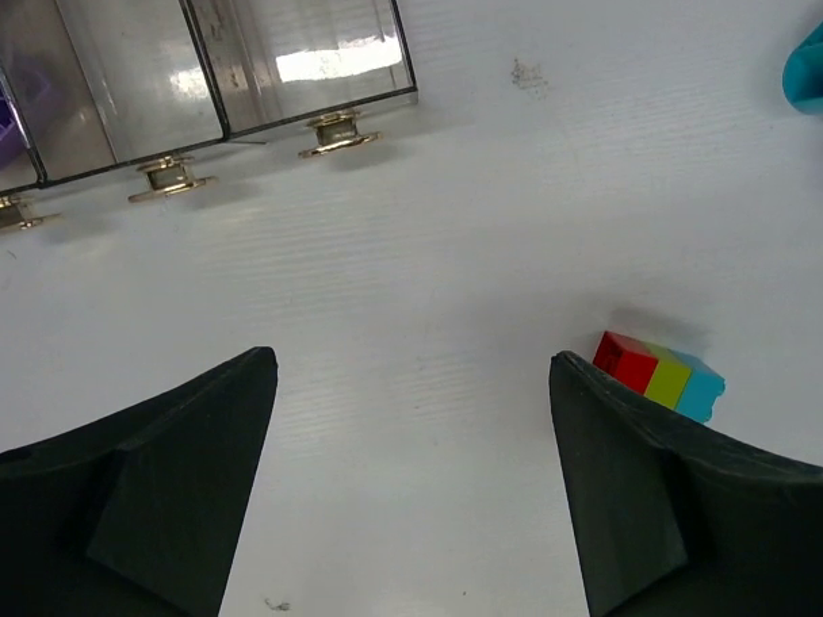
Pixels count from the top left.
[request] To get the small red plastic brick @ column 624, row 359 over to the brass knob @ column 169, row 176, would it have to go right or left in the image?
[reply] left
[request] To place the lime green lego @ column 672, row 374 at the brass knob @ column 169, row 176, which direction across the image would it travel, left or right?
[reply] left
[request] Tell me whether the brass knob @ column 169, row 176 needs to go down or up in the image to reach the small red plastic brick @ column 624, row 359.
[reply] down
